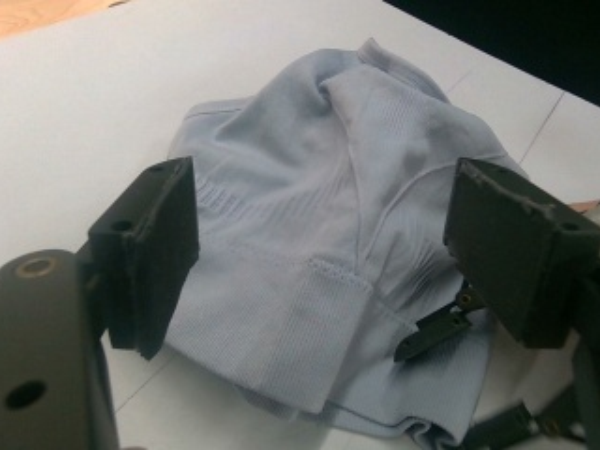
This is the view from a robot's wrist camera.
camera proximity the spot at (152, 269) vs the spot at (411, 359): spot at (152, 269)
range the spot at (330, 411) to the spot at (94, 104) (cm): 27.2
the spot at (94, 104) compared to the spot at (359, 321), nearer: spot at (359, 321)
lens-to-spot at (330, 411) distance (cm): 20.4
